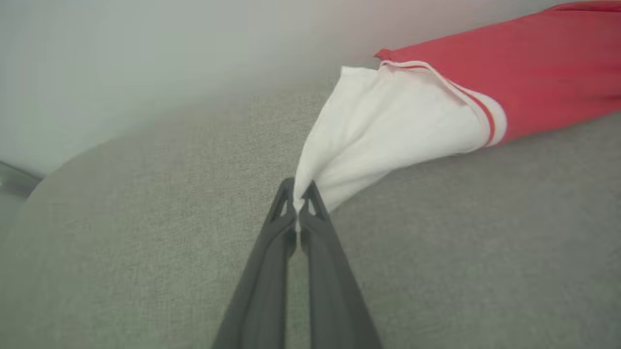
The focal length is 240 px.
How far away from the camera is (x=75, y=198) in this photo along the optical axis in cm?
25.3

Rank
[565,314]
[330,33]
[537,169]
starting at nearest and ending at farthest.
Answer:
[565,314], [537,169], [330,33]

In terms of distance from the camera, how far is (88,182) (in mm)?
263

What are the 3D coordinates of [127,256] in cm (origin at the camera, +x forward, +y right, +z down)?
(18.9, -14.7, 7.3)

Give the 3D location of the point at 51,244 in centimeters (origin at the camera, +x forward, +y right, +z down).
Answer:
(22.0, -25.3, 7.7)

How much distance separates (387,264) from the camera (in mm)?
149

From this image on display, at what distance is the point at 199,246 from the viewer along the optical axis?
180 mm

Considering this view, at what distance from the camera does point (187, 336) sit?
14.6 centimetres

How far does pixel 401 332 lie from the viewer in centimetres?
12.8

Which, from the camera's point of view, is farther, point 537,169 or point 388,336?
point 537,169

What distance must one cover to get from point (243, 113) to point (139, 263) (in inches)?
6.81

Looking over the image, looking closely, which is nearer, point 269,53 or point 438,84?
point 438,84

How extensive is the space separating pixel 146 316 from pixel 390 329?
161mm

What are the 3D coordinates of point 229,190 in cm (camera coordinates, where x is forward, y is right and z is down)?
(20.8, -6.9, 2.0)

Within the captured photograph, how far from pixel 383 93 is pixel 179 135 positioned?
0.760 ft

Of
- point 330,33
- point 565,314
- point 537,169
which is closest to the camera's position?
point 565,314

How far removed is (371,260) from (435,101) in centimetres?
11.7

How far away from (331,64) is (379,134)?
0.27m

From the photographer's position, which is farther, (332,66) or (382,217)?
(332,66)

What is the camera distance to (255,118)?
0.867 feet

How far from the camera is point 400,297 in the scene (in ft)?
0.45

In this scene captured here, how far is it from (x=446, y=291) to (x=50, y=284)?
31.1cm

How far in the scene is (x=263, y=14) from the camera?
315 mm
